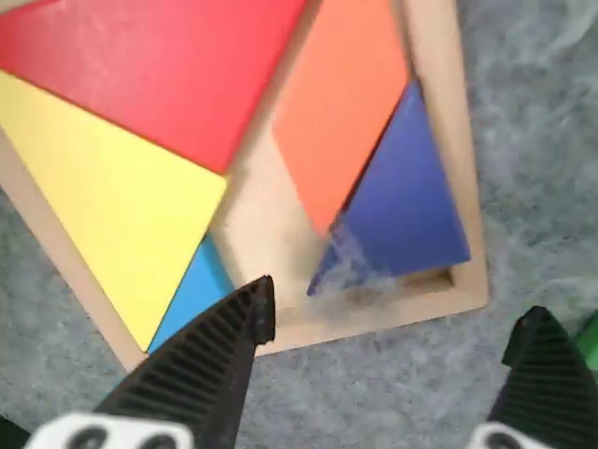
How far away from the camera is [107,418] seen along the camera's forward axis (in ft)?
0.245

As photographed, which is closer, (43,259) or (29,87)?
(29,87)

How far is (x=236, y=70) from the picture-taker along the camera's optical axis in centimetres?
10.9

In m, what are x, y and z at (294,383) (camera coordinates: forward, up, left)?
(0.165, -0.064, 0.000)

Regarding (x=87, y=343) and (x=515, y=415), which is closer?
(x=515, y=415)

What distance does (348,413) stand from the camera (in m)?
0.172

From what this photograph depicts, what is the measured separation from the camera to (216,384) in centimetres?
8.9

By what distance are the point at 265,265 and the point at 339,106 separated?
0.188 feet

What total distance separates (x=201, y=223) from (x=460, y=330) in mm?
97

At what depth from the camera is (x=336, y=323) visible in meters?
0.145

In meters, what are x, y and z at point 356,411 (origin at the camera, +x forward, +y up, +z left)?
(0.171, -0.077, -0.025)

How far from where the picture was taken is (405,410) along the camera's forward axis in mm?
170

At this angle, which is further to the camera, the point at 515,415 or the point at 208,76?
the point at 208,76

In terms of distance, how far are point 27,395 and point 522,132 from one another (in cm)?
20.5

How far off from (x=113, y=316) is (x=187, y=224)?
4.8cm

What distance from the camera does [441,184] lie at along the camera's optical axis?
12.1 cm

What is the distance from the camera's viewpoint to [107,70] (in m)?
0.111
